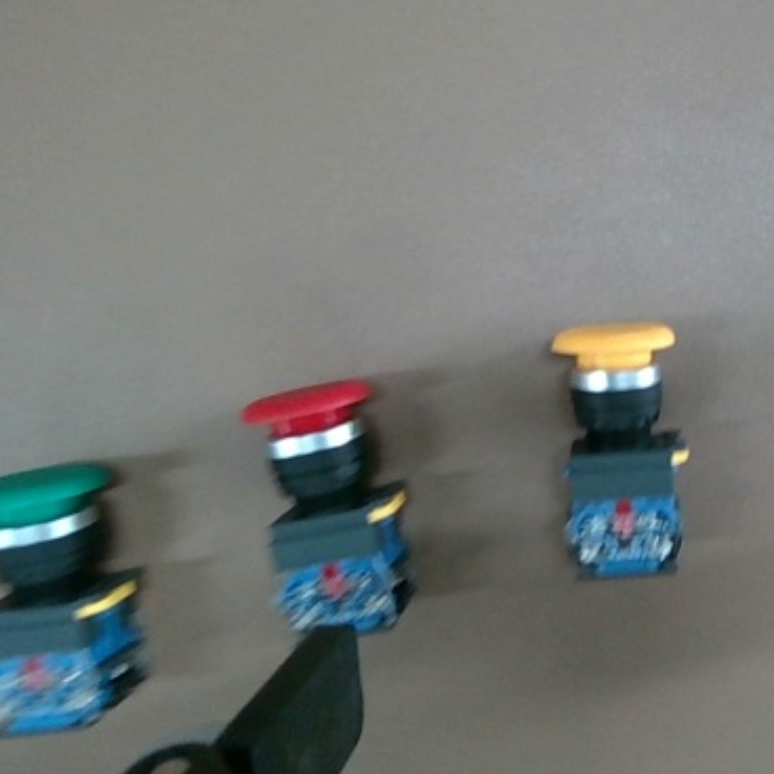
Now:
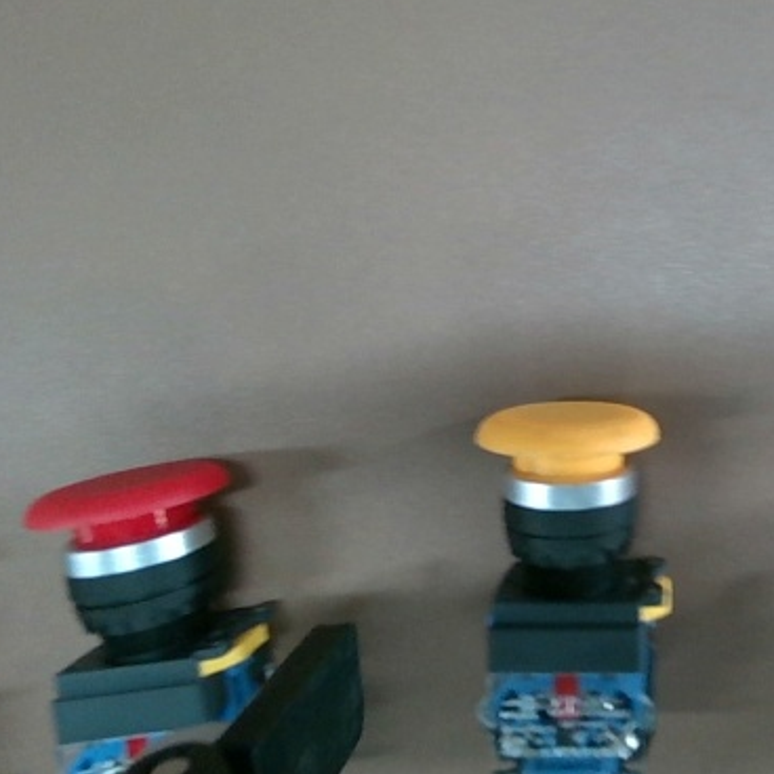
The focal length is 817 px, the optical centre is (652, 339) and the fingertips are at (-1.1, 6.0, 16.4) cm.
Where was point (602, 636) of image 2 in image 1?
[645, 475]
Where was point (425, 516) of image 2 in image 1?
[508, 413]
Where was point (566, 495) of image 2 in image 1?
[616, 380]
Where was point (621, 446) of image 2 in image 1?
[651, 345]
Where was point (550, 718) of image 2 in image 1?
[613, 532]
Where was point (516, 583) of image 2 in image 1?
[583, 443]
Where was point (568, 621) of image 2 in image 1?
[623, 466]
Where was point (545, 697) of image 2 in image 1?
[610, 516]
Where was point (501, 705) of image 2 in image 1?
[580, 526]
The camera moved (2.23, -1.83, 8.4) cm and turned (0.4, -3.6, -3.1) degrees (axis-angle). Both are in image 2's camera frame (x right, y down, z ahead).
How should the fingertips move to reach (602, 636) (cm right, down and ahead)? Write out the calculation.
Match in image 1: (645, 475)
Lens distortion: small
Without the rotation = (645, 475) rotated by (-0.4, 3.6, 3.1) degrees = (689, 482)
Parallax in y = 482 − 636 = -154 px
Pixels from centre = 482 − 339 = 143 px
Depth = (focal length × move down − pixels from centre × move ahead) / parallax = (817 × (-1.83) − 143 × 8.4) / (-154) = (-1495.11 − 1201.2) / (-154) = -2696.31 / (-154) = 17.5 cm
Right of the camera = (x − centre x) × depth / focal length = (602 − 652) × 17.5 / 817 = -1.1 cm
Down from the camera = (y − centre y) × depth / focal length = (636 − 339) × 17.5 / 817 = 6.4 cm
Offset = (right, down, depth) − fingertips = (-1.1, 6.4, 17.5) − (-1.1, 6.0, 16.4) = (0.0, 0.4, 1.1) cm
Would the fingertips close on that exact spot? maybe
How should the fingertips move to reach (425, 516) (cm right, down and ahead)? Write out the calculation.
Match in image 1: (508, 413)
Lens distortion: small
Without the rotation = (508, 413) rotated by (-0.4, 3.6, 3.1) degrees = (556, 412)
Parallax in x = 556 − 425 = 131 px
Pixels from centre = 556 − 652 = -96 px
Depth = (focal length × move right − pixels from centre × move ahead) / parallax = (817 × 2.23 − (-96) × 8.4) / 131 = (1821.91 − (-806.4)) / 131 = 2628.31 / 131 = 20.1 cm
Right of the camera = (x − centre x) × depth / focal length = (425 − 652) × 20.1 / 817 = -5.6 cm
Down from the camera = (y − centre y) × depth / focal length = (516 − 339) × 20.1 / 817 = 4.4 cm
Offset = (right, down, depth) − fingertips = (-5.6, 4.4, 20.1) − (-1.1, 6.0, 16.4) = (-4.5, -1.6, 3.7) cm
Would the fingertips close on that exact spot? no
